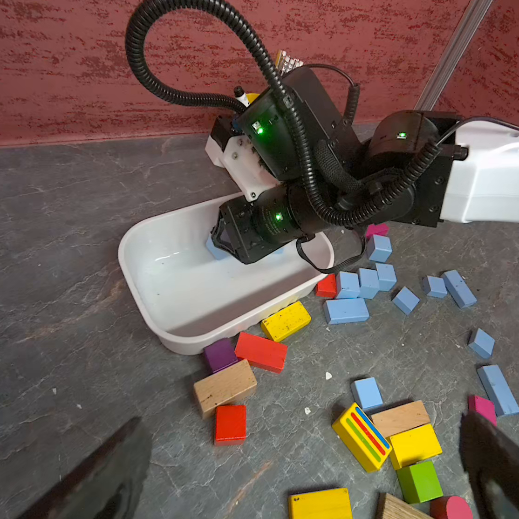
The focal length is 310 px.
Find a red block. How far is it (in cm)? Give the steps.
Pixel: (263, 352)
Edge pixels: (237, 345), (284, 359)
Apparent span = √((284 - 237)² + (359 - 345)²) = 49 px
Real span ≈ 5.9 cm
Depth = focal length · real span / apparent span = 310 · 5.9 / 49 = 37.3 cm
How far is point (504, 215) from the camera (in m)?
0.222
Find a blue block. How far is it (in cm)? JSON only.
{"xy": [500, 395], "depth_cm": 42.6}
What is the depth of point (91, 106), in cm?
49.8
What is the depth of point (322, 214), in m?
0.258
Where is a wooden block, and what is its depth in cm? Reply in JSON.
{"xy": [229, 385], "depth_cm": 32.8}
